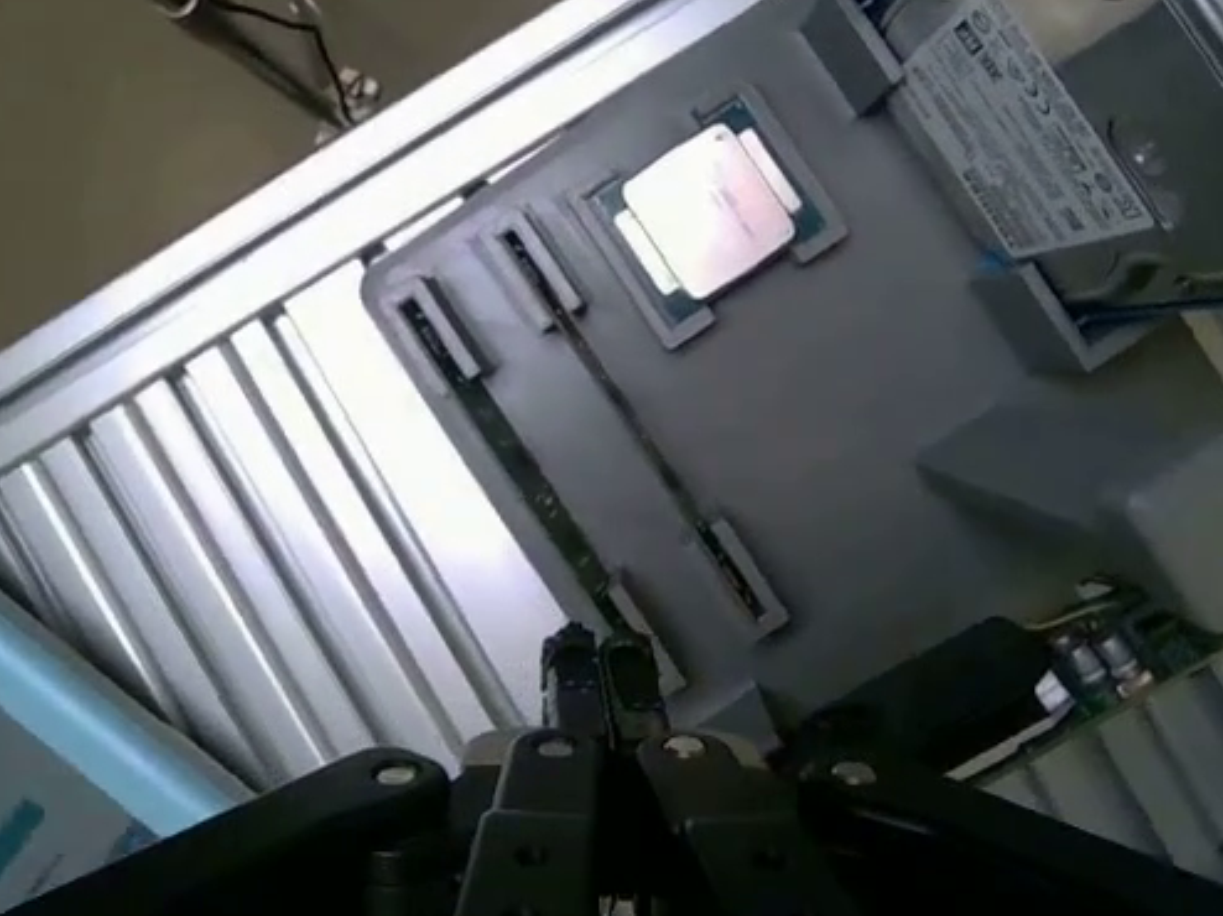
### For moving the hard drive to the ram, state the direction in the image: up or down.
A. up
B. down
B

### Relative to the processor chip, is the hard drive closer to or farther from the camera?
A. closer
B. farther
A

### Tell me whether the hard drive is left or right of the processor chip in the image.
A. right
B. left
A

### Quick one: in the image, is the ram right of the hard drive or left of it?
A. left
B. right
A

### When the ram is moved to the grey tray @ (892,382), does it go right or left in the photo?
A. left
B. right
B

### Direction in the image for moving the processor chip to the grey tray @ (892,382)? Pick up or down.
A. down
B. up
A

